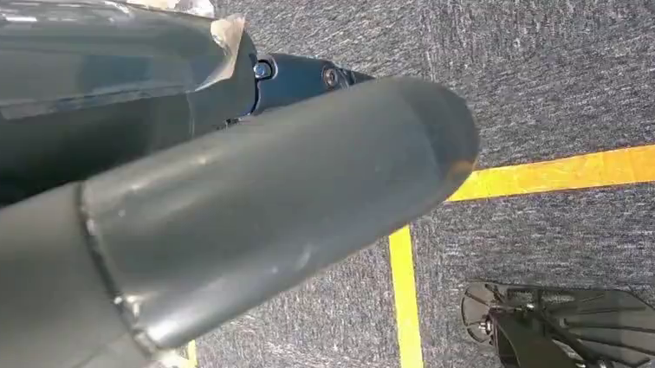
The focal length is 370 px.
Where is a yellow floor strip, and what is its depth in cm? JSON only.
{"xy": [645, 164], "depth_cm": 39.8}
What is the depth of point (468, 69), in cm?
50.1
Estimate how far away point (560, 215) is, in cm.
44.5
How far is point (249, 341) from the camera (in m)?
0.78
